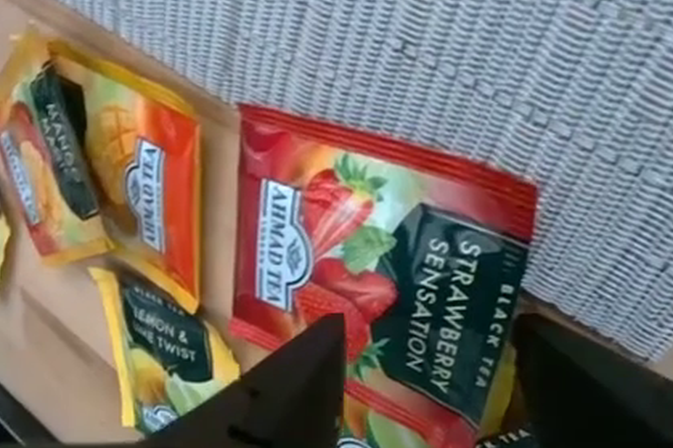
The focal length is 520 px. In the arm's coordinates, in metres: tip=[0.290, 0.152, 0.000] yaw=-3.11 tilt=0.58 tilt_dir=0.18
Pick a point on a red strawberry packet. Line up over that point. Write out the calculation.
Red strawberry packet: pixel (383, 297)
Where the gripper would land: (447, 327)
Gap right in the picture ~ -0.016 m
Gap up in the picture ~ 0.003 m
Picture right, in the arm's axes = (cos(yaw), sin(yaw)) = (cos(-3.11), sin(-3.11)) = (-1.000, -0.032)
Picture up, in the arm's axes = (-sin(yaw), cos(yaw)) = (0.032, -1.000)
Move = gap right * picture right + gap up * picture up = -0.016 * (-1.000, -0.032) + 0.003 * (0.032, -1.000) = (0.016, -0.002) m
Goal = tip + move = (0.290, 0.152) + (0.016, -0.002) = (0.306, 0.150) m
Distance to move = sqrt(0.016**2 + (-0.002)**2) = 0.016 m
Lined up before the move (within 0.02 m)? 0.016 < 0.02, so yes
